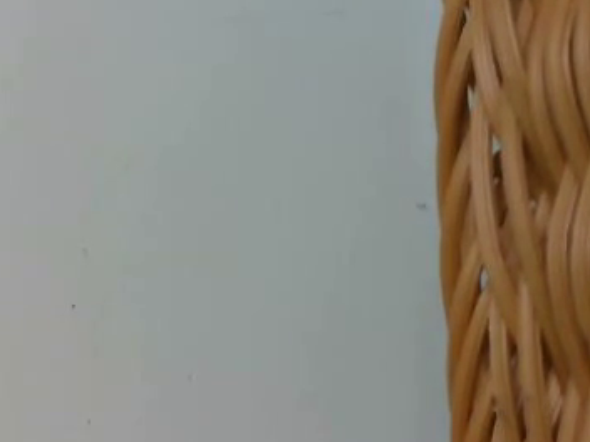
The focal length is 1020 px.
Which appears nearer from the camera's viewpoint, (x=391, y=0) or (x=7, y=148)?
(x=7, y=148)

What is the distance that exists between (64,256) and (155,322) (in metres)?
0.031

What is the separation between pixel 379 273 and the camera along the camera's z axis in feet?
1.053

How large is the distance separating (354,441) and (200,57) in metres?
0.124

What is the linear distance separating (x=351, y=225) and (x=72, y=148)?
0.090 m

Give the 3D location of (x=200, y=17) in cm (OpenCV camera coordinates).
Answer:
(-2.8, -6.1, 31.0)

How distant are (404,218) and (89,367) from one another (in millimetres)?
115

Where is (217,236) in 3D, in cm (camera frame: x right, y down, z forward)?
(-2.3, 0.5, 29.6)

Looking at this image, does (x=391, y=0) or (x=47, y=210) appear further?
(x=391, y=0)

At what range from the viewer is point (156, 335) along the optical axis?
0.283 meters

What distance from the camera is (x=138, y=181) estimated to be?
0.291m

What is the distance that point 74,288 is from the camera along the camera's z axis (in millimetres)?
275

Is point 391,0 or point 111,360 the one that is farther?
point 391,0

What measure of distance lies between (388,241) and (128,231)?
87mm

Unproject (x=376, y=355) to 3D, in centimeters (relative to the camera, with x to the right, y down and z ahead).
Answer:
(2.5, 4.1, 31.4)

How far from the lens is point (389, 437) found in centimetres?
31.4

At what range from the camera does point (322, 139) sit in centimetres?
32.4

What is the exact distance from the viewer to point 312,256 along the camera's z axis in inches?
12.29

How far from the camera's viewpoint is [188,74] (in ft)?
1.003

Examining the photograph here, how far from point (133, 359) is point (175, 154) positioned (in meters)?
0.061

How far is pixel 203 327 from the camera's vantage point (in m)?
0.289
